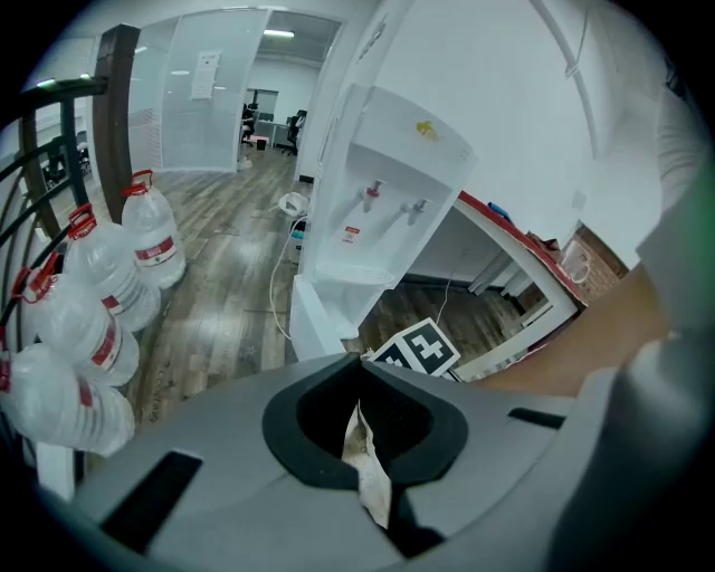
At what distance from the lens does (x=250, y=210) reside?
4.113ft

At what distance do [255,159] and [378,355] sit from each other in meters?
3.84

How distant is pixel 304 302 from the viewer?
1.331ft

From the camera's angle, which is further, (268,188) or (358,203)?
(268,188)

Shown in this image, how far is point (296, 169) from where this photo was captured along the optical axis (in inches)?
79.64

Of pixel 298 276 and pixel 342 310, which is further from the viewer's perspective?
pixel 342 310

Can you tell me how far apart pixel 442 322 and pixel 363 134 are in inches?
47.13

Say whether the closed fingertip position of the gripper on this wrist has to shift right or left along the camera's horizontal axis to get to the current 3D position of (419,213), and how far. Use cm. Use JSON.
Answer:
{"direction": "right", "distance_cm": 11.8}

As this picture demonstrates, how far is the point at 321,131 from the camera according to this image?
5.562 ft

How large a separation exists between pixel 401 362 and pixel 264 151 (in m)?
4.95

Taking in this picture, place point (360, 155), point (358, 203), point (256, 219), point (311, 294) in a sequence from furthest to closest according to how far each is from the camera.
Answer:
point (256, 219)
point (311, 294)
point (358, 203)
point (360, 155)

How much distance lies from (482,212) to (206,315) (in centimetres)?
117.3

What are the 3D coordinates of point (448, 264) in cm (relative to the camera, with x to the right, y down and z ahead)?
(71.1, -16.0, 125.5)

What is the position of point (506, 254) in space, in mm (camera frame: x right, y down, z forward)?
(1358, -278, 1261)

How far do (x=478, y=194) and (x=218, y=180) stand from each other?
8.453ft

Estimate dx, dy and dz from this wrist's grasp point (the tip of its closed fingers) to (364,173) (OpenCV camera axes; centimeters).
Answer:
(0.2, -25.5, 16.6)

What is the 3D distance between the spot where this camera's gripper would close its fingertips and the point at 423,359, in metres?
0.09

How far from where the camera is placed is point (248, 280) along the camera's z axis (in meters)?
0.81

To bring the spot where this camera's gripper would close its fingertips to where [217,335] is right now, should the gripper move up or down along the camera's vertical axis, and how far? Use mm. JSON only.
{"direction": "down", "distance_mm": 165}

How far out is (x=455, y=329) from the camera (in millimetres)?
1126

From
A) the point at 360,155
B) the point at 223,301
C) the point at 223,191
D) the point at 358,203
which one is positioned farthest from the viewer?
the point at 223,191

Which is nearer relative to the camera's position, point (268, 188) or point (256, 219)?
point (256, 219)

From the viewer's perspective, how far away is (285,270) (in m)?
0.95

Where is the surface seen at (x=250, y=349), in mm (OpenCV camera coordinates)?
(-449, 269, 605)

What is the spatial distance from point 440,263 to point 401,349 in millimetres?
1212

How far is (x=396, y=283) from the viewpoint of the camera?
1.728 feet

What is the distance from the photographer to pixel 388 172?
27.7cm
